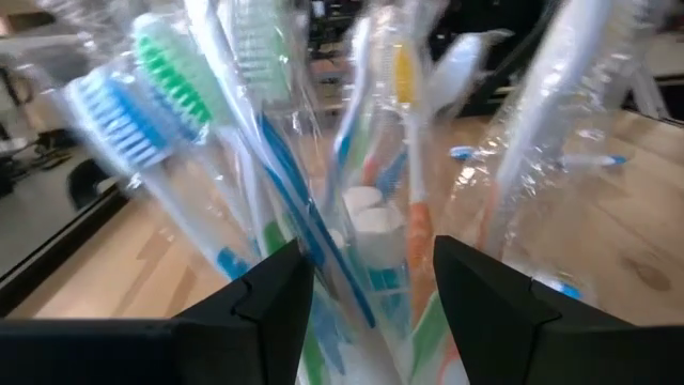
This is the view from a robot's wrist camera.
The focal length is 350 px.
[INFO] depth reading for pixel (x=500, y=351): 70 mm
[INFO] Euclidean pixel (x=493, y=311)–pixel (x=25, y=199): 3448 mm
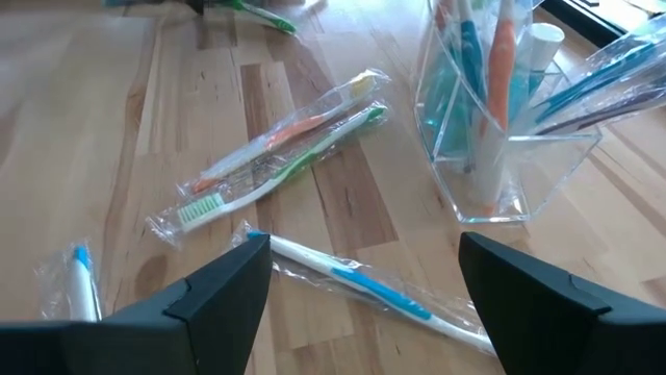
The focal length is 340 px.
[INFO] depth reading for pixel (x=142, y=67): 339 mm
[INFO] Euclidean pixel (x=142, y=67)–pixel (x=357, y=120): 232 mm
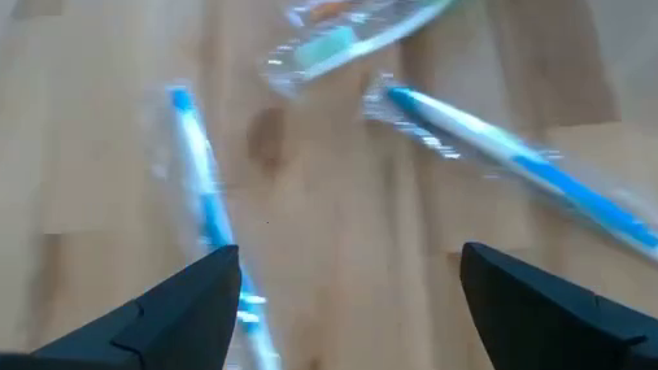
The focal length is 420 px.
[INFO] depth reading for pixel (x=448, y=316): 166 mm
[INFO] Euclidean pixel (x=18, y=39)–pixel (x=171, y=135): 121 mm
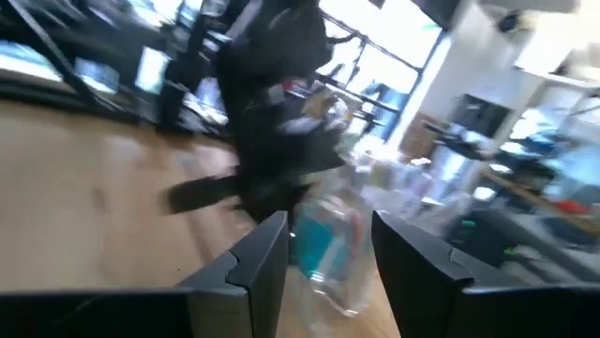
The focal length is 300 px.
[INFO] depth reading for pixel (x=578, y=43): 4108 mm
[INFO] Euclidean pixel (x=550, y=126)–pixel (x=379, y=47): 2549 mm
